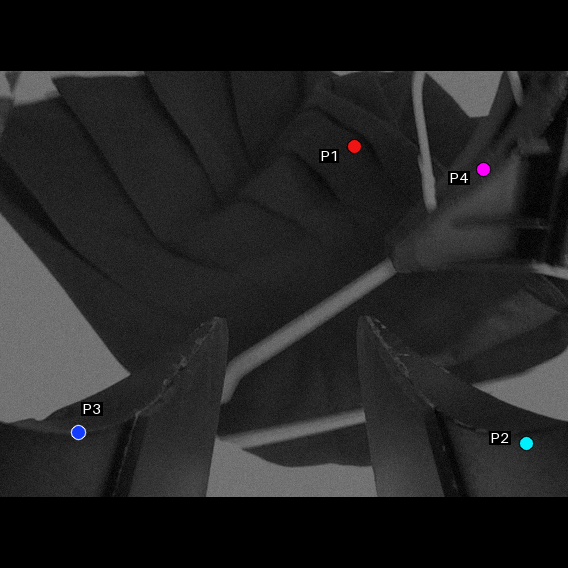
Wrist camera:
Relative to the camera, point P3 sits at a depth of 50 mm.
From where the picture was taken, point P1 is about 384 mm away.
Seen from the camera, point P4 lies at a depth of 223 mm.
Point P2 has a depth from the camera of 44 mm.
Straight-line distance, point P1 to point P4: 176 mm.
